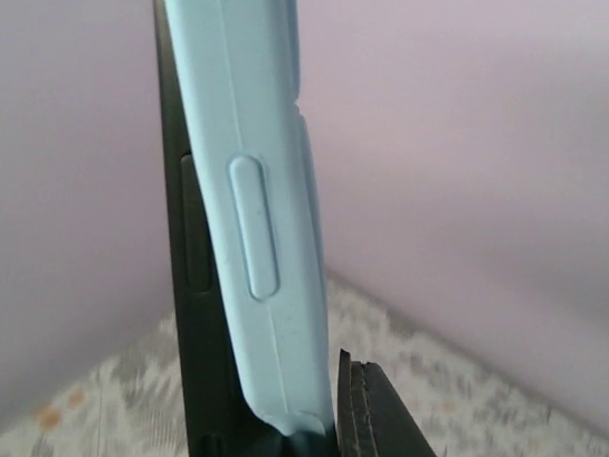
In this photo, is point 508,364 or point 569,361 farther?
point 508,364

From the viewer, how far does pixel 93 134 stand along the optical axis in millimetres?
646

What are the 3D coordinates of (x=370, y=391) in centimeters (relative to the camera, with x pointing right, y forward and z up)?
(1.1, 7.8, -2.7)

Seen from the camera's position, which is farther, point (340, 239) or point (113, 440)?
point (340, 239)

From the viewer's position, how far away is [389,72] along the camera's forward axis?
0.461 meters

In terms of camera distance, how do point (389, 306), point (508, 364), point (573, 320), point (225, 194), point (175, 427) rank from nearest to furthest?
point (225, 194), point (573, 320), point (508, 364), point (175, 427), point (389, 306)

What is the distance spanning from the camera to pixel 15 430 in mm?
647

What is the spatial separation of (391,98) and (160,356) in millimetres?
488

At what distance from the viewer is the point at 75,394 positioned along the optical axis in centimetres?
67.7

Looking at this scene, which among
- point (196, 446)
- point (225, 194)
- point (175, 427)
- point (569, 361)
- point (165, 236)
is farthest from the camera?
point (165, 236)

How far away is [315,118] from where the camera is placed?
0.593 meters

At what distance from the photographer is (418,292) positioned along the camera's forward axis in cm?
62.7

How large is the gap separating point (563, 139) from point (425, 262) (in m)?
0.251

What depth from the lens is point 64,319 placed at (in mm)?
713

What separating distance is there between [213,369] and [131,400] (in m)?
0.656

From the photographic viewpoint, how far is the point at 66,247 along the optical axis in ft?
2.220

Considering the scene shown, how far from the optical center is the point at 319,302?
0.200ft

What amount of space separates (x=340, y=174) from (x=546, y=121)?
0.289 metres

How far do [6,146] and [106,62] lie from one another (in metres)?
0.162

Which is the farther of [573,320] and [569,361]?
[569,361]

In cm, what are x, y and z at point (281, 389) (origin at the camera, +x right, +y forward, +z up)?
(-0.3, 6.5, -2.2)

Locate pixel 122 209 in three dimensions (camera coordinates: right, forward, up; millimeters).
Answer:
(-268, 712, 28)

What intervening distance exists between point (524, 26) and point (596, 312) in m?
0.263
